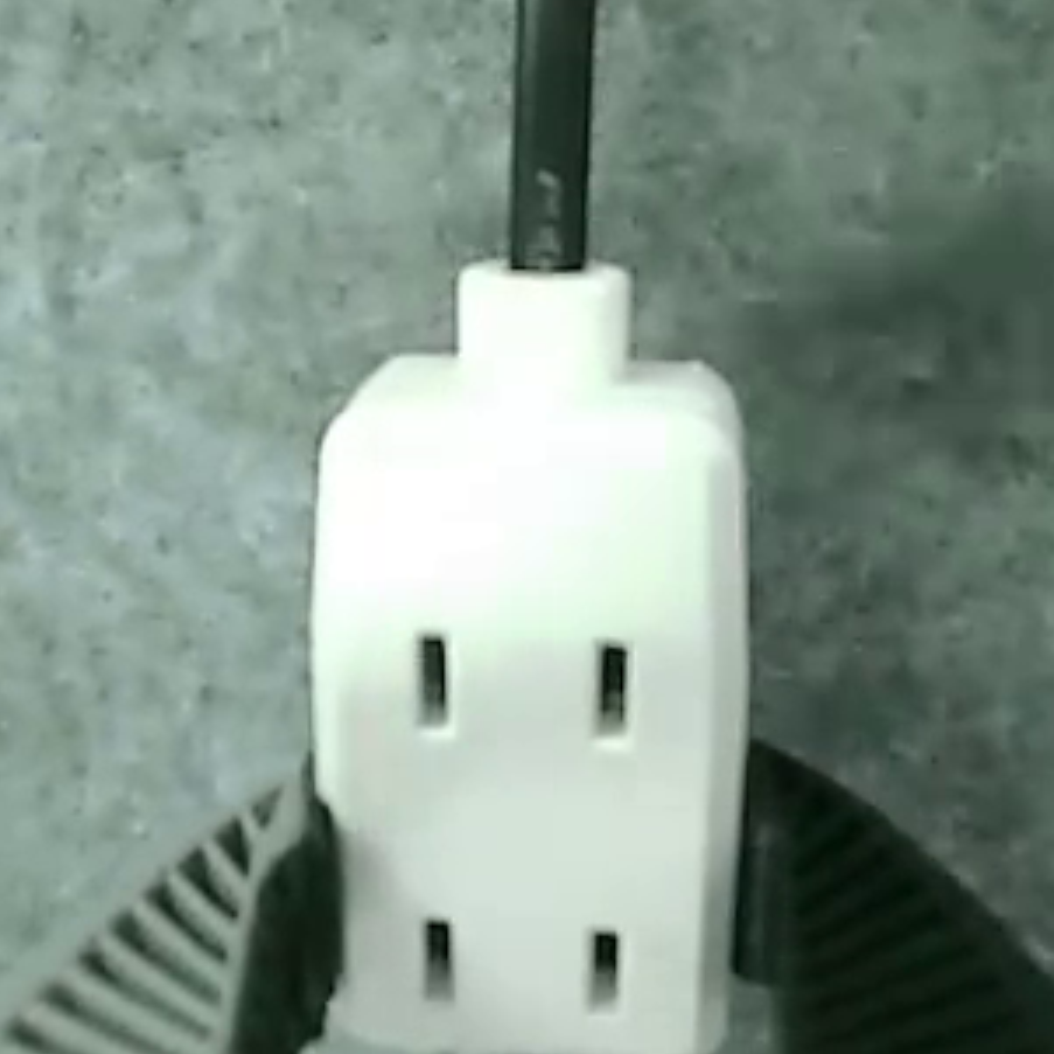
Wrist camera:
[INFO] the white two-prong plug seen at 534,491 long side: 56 millimeters
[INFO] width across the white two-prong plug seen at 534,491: 30 millimeters
